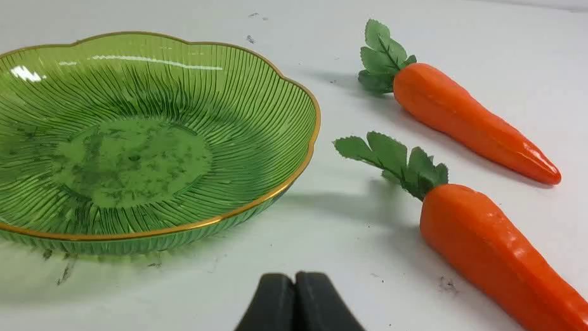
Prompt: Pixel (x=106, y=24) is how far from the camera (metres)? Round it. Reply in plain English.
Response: 0.58 m, roughly.

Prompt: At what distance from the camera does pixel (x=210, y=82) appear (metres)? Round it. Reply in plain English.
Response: The camera is 0.45 m from pixel (x=210, y=82).

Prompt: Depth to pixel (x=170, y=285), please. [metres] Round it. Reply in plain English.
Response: Pixel (x=170, y=285) sits about 0.31 m away.

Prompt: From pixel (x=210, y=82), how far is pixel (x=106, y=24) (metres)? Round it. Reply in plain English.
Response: It's about 0.19 m.

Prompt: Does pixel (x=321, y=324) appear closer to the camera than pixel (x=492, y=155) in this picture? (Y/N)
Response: Y

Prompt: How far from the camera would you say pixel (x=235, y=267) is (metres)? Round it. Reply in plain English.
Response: Roughly 0.33 m.

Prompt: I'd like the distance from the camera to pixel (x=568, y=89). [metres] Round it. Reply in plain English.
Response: 0.55 m.

